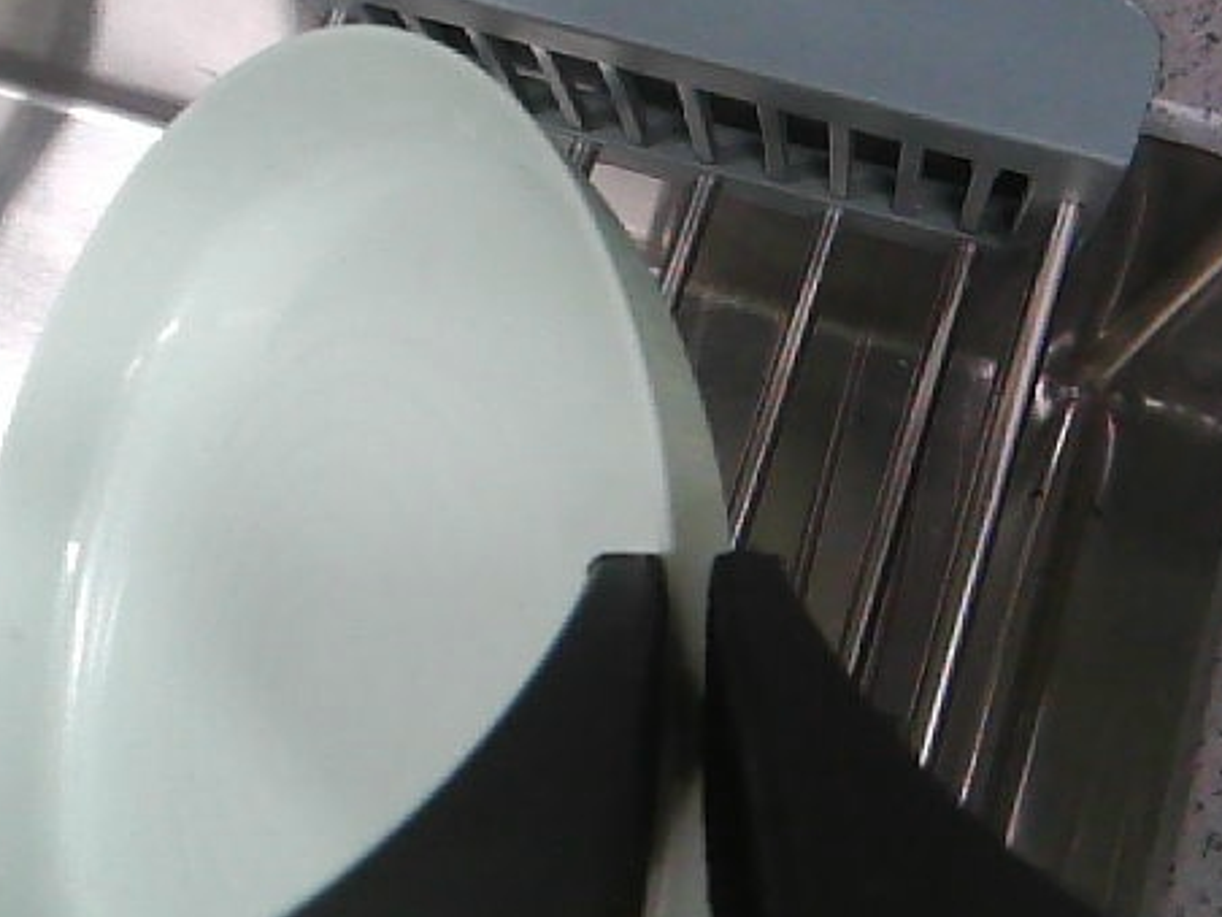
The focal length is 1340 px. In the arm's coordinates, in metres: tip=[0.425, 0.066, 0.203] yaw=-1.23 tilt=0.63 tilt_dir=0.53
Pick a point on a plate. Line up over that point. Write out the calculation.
Plate: at (358, 361)
Where the gripper would land: (695, 640)
Offset right in the picture ≈ -0.053 m
Offset up in the picture ≈ 0.037 m
Picture right, in the arm's axes = (cos(yaw), sin(yaw)) = (cos(-1.23), sin(-1.23)) = (0.334, -0.942)
Picture up, in the arm's axes = (-sin(yaw), cos(yaw)) = (0.942, 0.334)
Move = offset right × picture right + offset up × picture up = -0.053 × (0.334, -0.942) + 0.037 × (0.942, 0.334) = (0.017, 0.062) m
New position = tip + move = (0.425, 0.066) + (0.017, 0.062) = (0.442, 0.128) m
Length of the move = √(0.017² + 0.062²) = 0.064 m
Lined up already (within 0.02 m)? 0.064 ≥ 0.02, so no
